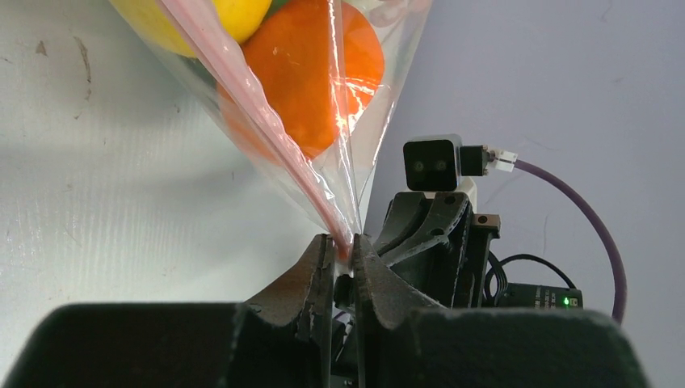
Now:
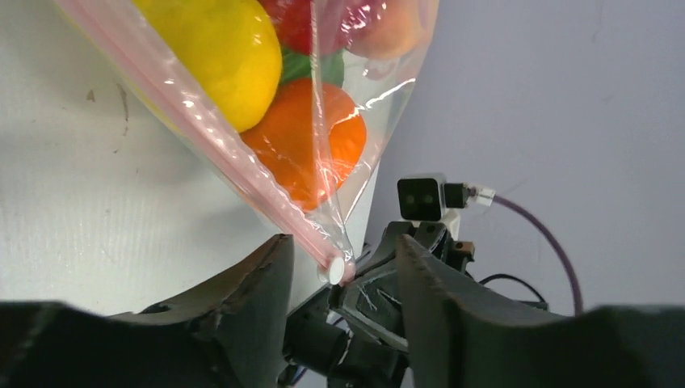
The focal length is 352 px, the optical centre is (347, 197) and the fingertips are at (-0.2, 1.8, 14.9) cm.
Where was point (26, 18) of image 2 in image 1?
out of view
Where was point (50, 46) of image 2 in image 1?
out of view
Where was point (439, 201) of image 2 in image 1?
[454, 167]
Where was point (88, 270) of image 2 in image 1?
[47, 253]
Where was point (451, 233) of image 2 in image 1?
[472, 205]
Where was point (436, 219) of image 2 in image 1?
[451, 189]
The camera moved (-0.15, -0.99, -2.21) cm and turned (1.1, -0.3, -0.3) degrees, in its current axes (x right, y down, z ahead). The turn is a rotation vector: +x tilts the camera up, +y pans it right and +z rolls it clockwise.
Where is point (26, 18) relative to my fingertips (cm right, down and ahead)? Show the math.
Match in image 1: out of view, so can't triangulate
Depth by eye ≈ 13.6 cm
Right of the camera ≈ -12.6 cm
Down from the camera ≈ -7.0 cm
Offset = (right, down, depth) - fingertips = (-12.6, -7.0, 13.6) - (-0.2, 1.8, 14.9) = (-12.4, -8.8, -1.3) cm
If I closed now, would that point be between the fingertips? no
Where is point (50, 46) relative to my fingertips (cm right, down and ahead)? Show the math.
Match in image 1: out of view, so can't triangulate
Depth by eye ≈ 14.5 cm
Right of the camera ≈ -12.5 cm
Down from the camera ≈ -6.3 cm
Offset = (right, down, depth) - fingertips = (-12.5, -6.3, 14.5) - (-0.2, 1.8, 14.9) = (-12.3, -8.1, -0.4) cm
If I closed now, would that point be between the fingertips? no
